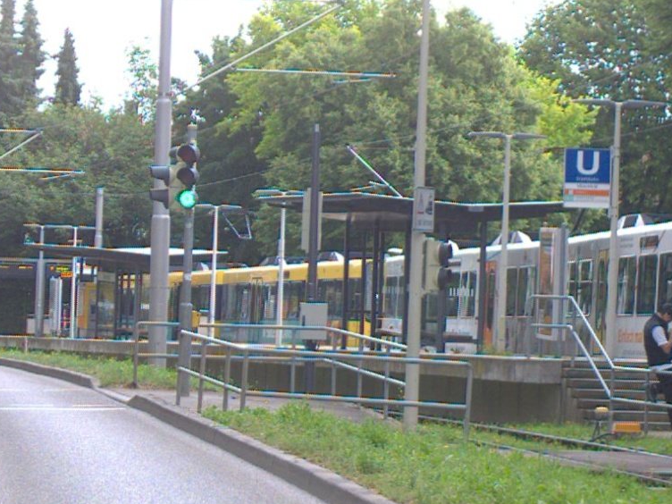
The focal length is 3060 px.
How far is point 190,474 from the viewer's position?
22.4m

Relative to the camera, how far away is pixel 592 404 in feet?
147

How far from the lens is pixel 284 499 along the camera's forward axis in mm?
19956

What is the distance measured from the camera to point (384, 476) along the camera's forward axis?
1998 cm
